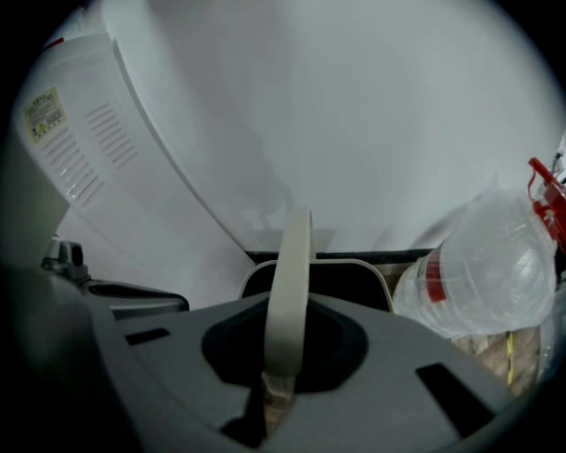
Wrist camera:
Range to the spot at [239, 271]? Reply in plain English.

Its depth is about 469 millimeters.

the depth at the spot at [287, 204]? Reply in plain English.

297 millimeters from the camera.

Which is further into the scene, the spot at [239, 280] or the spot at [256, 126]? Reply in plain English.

That would be the spot at [239, 280].

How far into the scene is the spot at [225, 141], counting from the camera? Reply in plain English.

193 millimeters from the camera.

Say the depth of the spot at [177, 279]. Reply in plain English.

Somewhere near 231 millimeters.

